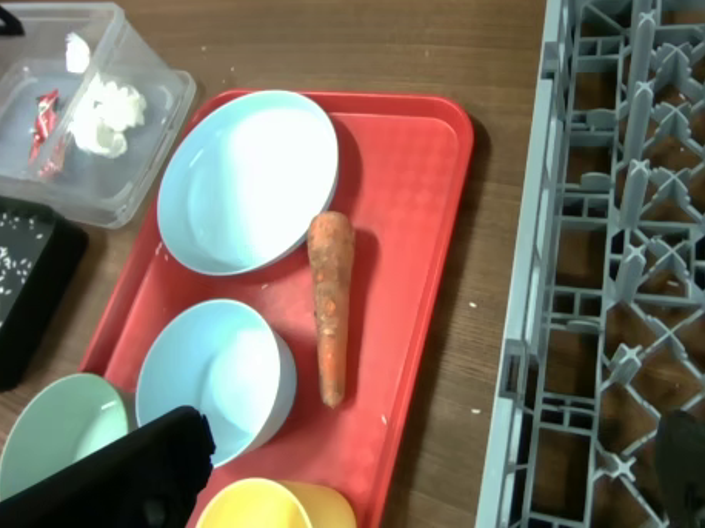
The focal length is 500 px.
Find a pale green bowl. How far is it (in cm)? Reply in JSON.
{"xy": [73, 421], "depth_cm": 40.6}
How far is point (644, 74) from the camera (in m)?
0.343
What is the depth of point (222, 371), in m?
0.399
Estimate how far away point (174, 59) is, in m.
0.569
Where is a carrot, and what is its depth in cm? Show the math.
Location: (330, 233)
Opposite edges: (330, 211), (330, 405)
Span in the image = 405 - 211 = 194 px
True span: about 14.3 cm
Distance = focal length * true span / span in the image = 500 * 14.3 / 194 = 36.9 cm
